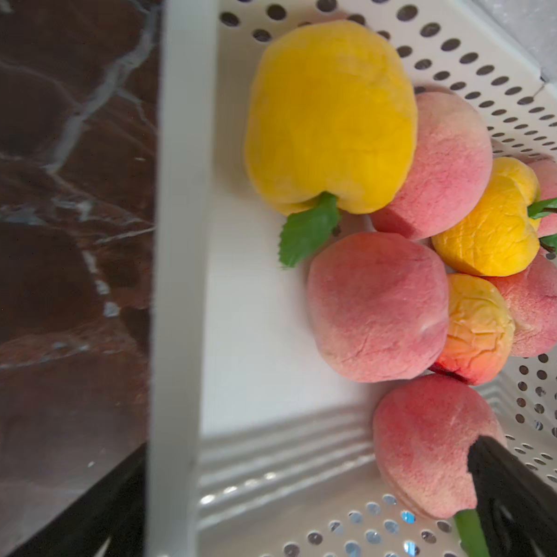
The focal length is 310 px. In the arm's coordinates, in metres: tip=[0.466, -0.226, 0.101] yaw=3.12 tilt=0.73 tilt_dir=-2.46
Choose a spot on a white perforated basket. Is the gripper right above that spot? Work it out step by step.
White perforated basket: pixel (288, 476)
Going straight down, the gripper lands at: (229, 377)
Offset right in the picture ~ 0.034 m
Offset up in the picture ~ -0.062 m
Picture right, in the arm's axes = (cos(yaw), sin(yaw)) = (cos(3.12), sin(3.12)) = (-1.000, 0.022)
Picture up, in the arm's axes = (-sin(yaw), cos(yaw)) = (-0.022, -1.000)
Move = offset right * picture right + offset up * picture up = 0.034 * (-1.000, 0.022) + (-0.062) * (-0.022, -1.000) = (-0.033, 0.063) m
Goal = tip + move = (0.466, -0.226) + (-0.033, 0.063) = (0.433, -0.163) m
Distance to move = sqrt((-0.033)**2 + 0.063**2) = 0.071 m
Lined up (within 0.02 m)? 0.071 >= 0.02, so no
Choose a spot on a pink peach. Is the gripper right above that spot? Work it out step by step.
Pink peach: pixel (433, 416)
Going straight down, the gripper lands at: (229, 377)
Offset right in the picture ~ 0.105 m
Offset up in the picture ~ -0.028 m
Picture right, in the arm's axes = (cos(yaw), sin(yaw)) = (cos(3.12), sin(3.12)) = (-1.000, 0.022)
Picture up, in the arm's axes = (-sin(yaw), cos(yaw)) = (-0.022, -1.000)
Move = offset right * picture right + offset up * picture up = 0.105 * (-1.000, 0.022) + (-0.028) * (-0.022, -1.000) = (-0.104, 0.030) m
Goal = tip + move = (0.466, -0.226) + (-0.104, 0.030) = (0.362, -0.196) m
Distance to move = sqrt((-0.104)**2 + 0.030**2) = 0.108 m
Lined up (within 0.02 m)? 0.108 >= 0.02, so no
